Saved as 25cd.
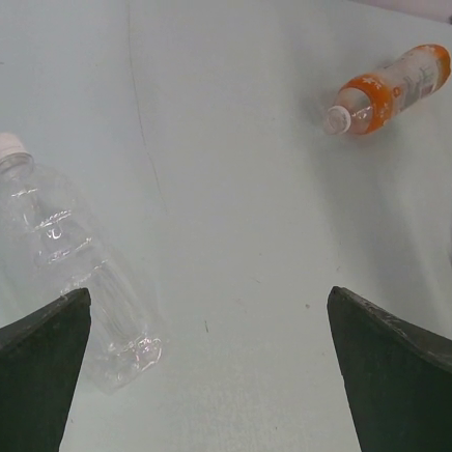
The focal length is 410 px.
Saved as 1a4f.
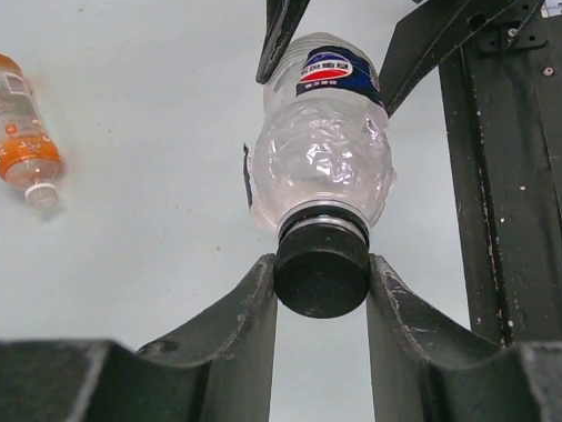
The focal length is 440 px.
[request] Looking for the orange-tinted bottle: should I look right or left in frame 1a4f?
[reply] left
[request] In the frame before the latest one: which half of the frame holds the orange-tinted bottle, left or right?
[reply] right
